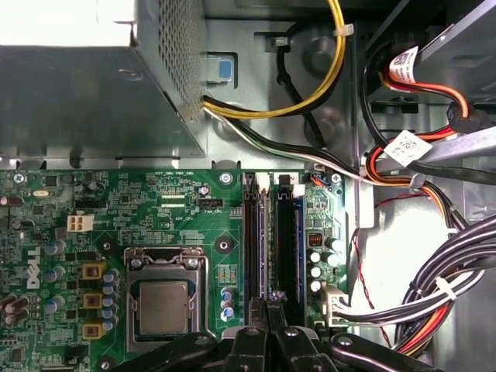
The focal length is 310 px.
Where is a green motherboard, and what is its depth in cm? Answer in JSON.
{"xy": [194, 218], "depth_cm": 20.1}
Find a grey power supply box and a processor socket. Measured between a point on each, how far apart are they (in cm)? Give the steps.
Grey power supply box: pixel (86, 101), depth ≈ 9.3 cm
Processor socket: pixel (164, 306), depth ≈ 19.1 cm
Offset across the image ≈ 10.0 cm
Depth offset = 19.1 - 9.3 = 9.8 cm
Straight-line distance = √(offset across the image² + depth offset²) = √(10.0² + 9.8²) = 14.0 cm
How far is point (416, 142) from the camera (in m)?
0.127
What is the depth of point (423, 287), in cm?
15.8
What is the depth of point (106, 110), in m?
0.102
